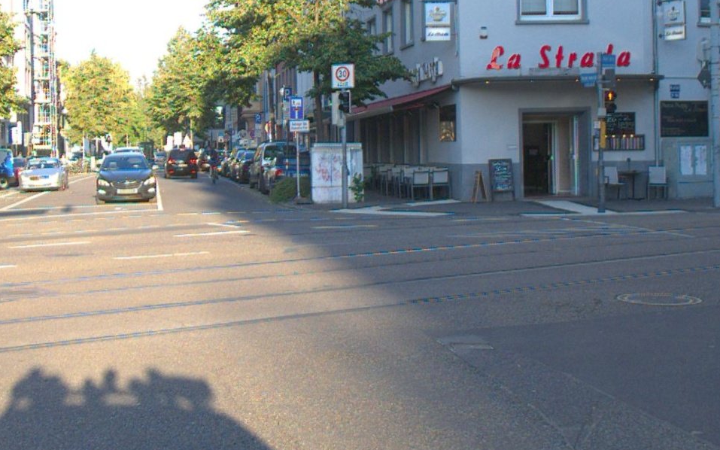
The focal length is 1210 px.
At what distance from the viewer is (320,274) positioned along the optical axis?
14.3m

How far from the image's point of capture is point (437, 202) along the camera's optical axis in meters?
33.5

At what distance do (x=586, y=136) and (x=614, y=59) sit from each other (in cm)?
522

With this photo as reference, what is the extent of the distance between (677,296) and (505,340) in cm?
308

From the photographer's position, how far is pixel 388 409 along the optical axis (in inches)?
276

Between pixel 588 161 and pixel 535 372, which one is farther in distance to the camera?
pixel 588 161

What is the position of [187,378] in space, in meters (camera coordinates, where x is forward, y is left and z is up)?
(7.82, 1.11, -0.94)

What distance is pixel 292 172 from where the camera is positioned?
39654mm

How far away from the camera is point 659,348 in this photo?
30.4 feet

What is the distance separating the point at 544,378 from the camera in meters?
8.04

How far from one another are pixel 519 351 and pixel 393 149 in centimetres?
3610

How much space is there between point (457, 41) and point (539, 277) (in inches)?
834

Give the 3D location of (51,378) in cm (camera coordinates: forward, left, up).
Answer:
(788, 201, -96)

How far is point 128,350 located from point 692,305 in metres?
5.31

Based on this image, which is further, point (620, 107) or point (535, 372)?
point (620, 107)

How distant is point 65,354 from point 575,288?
18.7 ft

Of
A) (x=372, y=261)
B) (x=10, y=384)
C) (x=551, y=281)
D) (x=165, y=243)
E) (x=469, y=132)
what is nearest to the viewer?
(x=10, y=384)

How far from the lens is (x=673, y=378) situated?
26.5ft

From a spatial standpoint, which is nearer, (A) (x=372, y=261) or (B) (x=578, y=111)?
(A) (x=372, y=261)

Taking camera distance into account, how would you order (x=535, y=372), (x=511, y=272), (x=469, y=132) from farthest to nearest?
(x=469, y=132) > (x=511, y=272) > (x=535, y=372)

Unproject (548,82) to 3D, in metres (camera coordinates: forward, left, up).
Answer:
(34.36, -5.26, 3.82)

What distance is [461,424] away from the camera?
6737mm

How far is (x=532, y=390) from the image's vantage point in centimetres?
765
